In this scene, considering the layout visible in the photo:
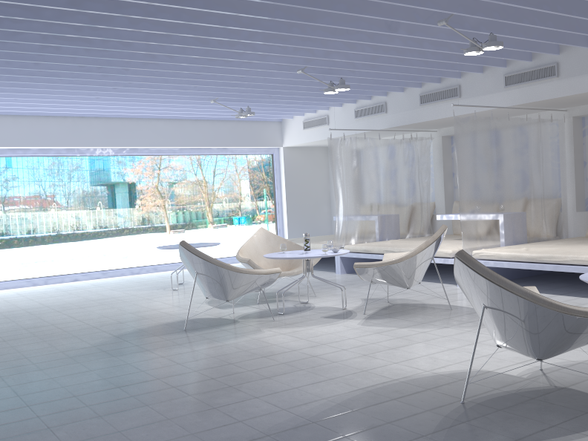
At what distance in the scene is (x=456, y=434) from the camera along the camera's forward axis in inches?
111

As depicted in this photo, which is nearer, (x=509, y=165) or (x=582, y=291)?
(x=582, y=291)

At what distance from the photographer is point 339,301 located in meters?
6.60

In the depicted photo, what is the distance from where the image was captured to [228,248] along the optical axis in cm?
1319

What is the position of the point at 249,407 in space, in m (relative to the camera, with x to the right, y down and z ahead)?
(-0.23, 0.96, 3.36)

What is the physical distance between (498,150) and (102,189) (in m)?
7.22

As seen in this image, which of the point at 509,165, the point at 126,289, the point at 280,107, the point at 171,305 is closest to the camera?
the point at 171,305

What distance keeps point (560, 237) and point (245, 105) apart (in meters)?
4.74

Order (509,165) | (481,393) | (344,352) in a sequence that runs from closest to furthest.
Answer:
(481,393) → (344,352) → (509,165)

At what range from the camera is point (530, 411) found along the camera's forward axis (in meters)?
3.06

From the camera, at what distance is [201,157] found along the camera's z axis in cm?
1288

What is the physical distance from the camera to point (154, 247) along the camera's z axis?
12.3m

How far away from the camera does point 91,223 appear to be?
461 inches

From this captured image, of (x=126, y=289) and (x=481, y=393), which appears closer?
(x=481, y=393)

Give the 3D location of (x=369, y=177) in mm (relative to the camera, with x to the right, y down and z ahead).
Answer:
(1064, -613, 9278)

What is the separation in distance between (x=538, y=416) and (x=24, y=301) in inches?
261

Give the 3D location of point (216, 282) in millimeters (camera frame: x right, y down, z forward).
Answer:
(-655, 524, 5574)

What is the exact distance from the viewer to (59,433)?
10.3 feet

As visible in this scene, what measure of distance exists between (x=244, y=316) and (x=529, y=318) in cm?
342

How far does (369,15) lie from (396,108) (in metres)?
4.20

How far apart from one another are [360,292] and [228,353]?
9.26 feet

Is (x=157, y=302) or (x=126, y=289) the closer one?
(x=157, y=302)

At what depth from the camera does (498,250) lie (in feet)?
22.5
